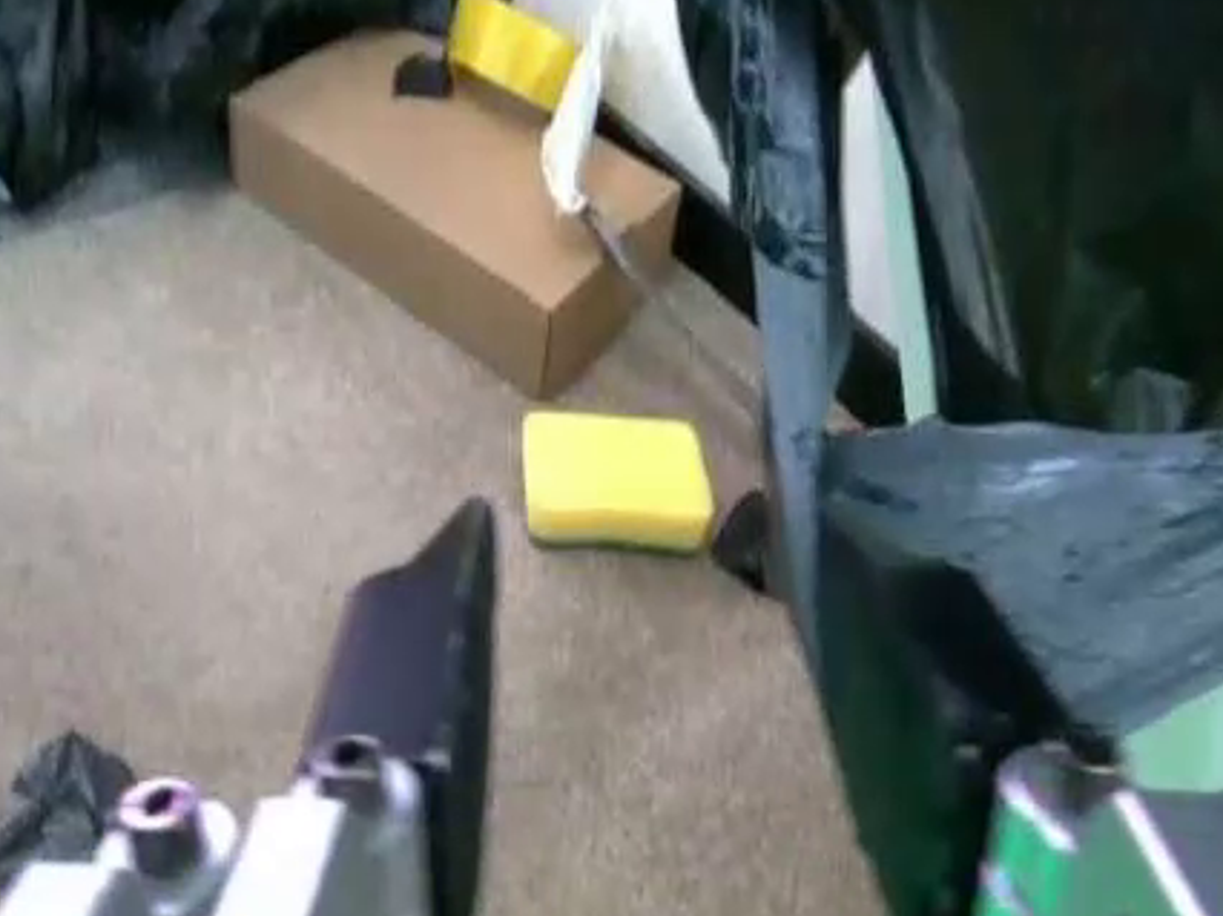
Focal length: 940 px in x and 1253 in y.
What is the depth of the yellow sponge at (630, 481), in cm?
57.5
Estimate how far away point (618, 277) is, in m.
0.671
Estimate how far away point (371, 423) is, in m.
0.598
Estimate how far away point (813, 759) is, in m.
0.503
